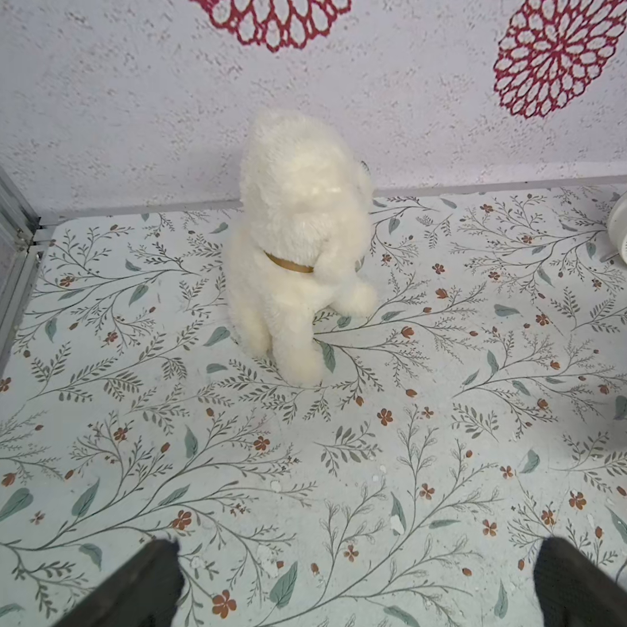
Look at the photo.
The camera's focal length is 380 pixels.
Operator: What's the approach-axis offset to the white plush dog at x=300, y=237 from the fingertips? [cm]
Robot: approx. 23.2 centimeters
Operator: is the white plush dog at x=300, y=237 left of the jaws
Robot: yep
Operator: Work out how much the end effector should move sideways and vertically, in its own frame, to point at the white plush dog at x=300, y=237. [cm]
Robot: 5.1 centimeters to the left, then 2.2 centimeters up
